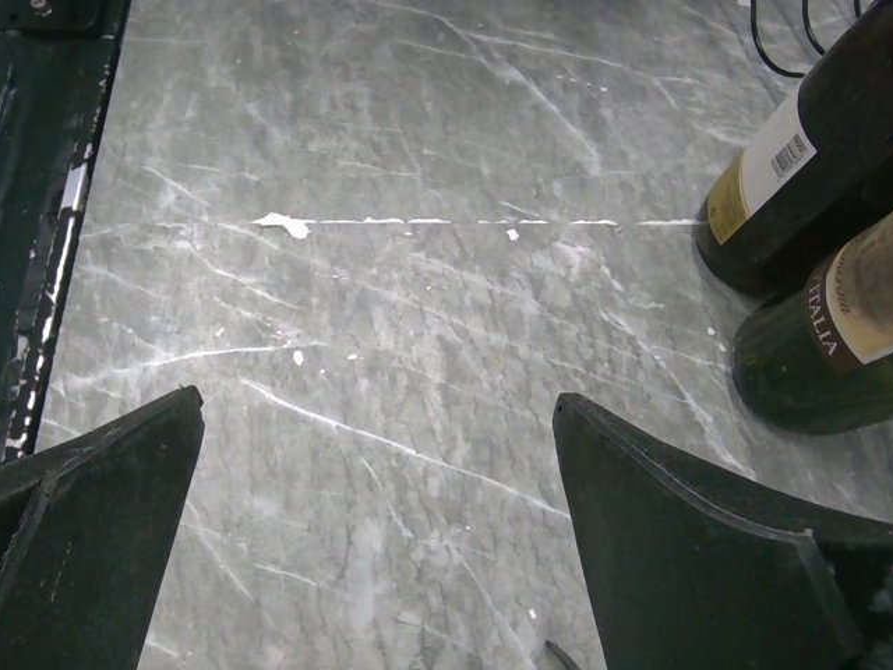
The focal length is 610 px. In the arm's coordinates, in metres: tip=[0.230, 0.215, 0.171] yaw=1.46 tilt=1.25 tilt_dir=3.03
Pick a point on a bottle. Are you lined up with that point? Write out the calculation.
Bottle: pixel (857, 355)
Going straight down, the gripper lands at: (384, 492)
Gap right in the picture ≈ 0.188 m
Gap up in the picture ≈ 0.042 m
Picture right, in the arm's axes = (cos(yaw), sin(yaw)) = (cos(1.46), sin(1.46)) = (0.111, 0.994)
Picture up, in the arm's axes = (-sin(yaw), cos(yaw)) = (-0.994, 0.111)
Move = gap right × picture right + gap up × picture up = 0.188 × (0.111, 0.994) + 0.042 × (-0.994, 0.111) = (-0.021, 0.192) m
Target = tip + move = (0.230, 0.215) + (-0.021, 0.192) = (0.209, 0.407) m
Distance to move = √((-0.021)² + 0.192²) = 0.193 m
Lined up (within 0.02 m)? 0.193 ≥ 0.02, so no
